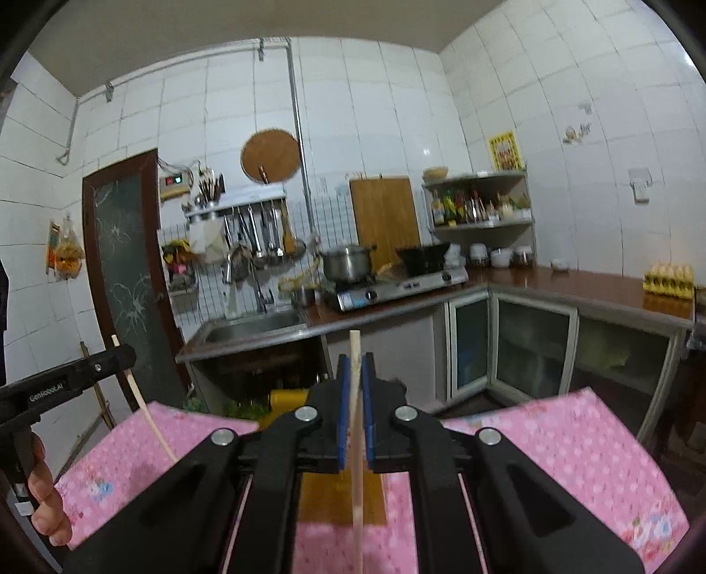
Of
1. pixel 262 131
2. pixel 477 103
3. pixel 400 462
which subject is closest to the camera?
pixel 400 462

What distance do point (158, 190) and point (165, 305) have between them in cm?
70.4

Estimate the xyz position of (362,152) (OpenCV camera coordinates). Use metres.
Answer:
(0.055, -0.898, 1.619)

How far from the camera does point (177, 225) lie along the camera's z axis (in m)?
1.322

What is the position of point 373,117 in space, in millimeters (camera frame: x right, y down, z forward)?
(141, -1198, 1610)

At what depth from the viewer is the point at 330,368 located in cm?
110.2

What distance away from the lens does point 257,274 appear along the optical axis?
1.398m

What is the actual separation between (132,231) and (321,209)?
1.225m

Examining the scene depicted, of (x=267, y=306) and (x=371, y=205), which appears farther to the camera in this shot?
(x=371, y=205)

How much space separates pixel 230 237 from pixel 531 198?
189.9 centimetres

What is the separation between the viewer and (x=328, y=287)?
1.392m

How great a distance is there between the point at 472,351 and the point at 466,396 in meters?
0.281

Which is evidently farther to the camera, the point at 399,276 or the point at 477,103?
the point at 477,103

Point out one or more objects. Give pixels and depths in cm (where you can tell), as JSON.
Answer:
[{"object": "brown wooden block", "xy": [326, 499], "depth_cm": 23.3}, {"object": "thin upright chopstick", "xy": [356, 507]}]

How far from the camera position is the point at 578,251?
3.923 ft

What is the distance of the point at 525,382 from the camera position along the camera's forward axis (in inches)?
46.62

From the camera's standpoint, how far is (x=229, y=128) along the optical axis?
1334 mm

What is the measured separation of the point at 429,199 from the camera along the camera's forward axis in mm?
1797
